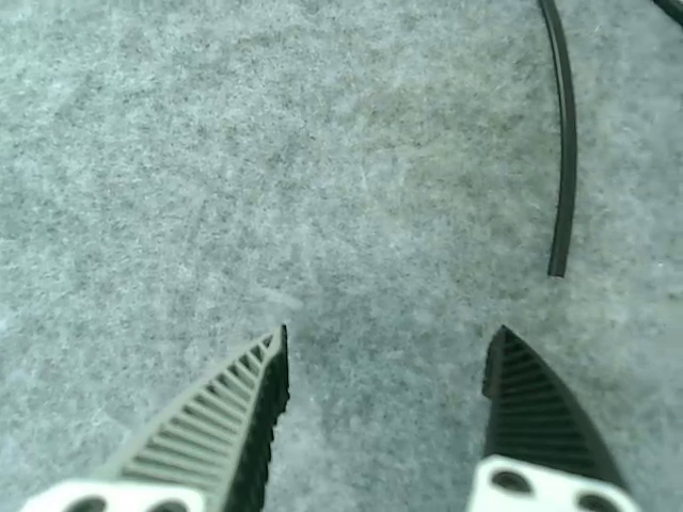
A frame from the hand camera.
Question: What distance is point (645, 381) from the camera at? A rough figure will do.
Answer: 16 centimeters

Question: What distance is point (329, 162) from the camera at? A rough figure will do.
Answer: 17 centimeters

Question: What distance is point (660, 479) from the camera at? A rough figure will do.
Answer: 15 centimeters

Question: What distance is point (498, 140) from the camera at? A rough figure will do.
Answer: 17 centimeters

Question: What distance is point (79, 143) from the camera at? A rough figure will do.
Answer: 17 centimeters

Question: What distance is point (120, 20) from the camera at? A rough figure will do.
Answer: 17 centimeters

